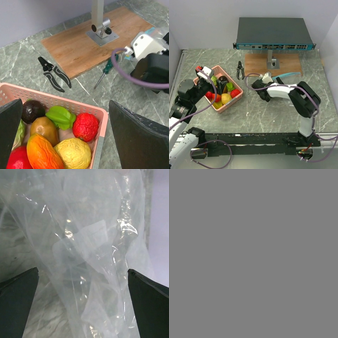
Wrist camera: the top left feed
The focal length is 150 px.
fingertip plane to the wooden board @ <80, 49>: 38 cm
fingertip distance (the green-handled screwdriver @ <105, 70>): 38 cm
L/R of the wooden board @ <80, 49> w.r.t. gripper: right
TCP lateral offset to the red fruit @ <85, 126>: right 4 cm
